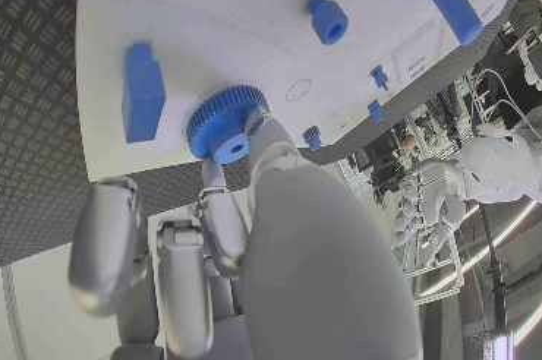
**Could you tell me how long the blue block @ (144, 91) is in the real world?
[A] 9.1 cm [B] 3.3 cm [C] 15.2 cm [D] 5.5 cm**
[B] 3.3 cm

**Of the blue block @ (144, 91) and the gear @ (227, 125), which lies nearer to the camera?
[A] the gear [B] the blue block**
[B] the blue block

